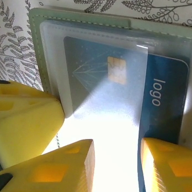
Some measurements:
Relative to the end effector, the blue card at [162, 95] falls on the right.
